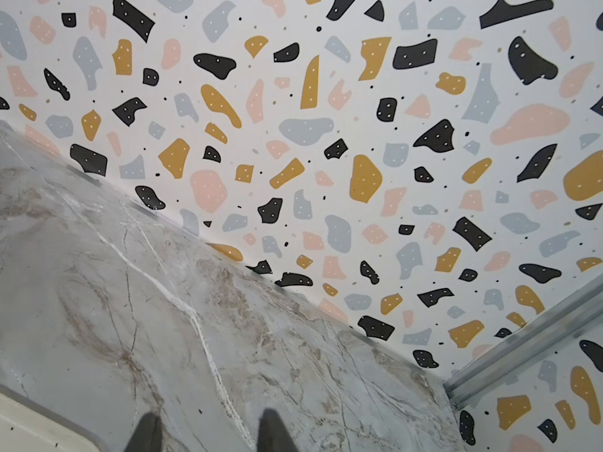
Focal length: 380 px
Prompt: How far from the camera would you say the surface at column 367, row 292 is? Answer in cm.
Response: 61.7 centimetres.

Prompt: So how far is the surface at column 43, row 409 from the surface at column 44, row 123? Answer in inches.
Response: 14.4 inches.

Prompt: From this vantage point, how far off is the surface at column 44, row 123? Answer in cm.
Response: 45.8 centimetres.

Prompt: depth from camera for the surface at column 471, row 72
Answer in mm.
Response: 470 millimetres.

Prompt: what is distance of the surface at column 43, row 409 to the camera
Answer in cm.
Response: 26.4 centimetres.

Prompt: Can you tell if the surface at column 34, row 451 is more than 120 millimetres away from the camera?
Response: Yes.

